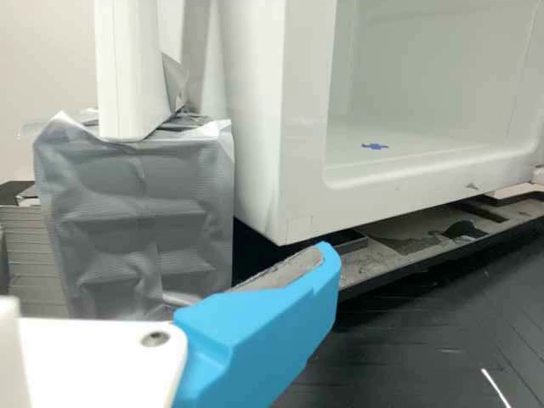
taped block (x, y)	column 137, row 221
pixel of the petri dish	not in the image
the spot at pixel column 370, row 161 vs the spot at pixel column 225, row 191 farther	the spot at pixel column 370, row 161
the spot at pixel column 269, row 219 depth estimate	23 cm
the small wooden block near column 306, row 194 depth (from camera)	no small wooden block in view
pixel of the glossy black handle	not in the image
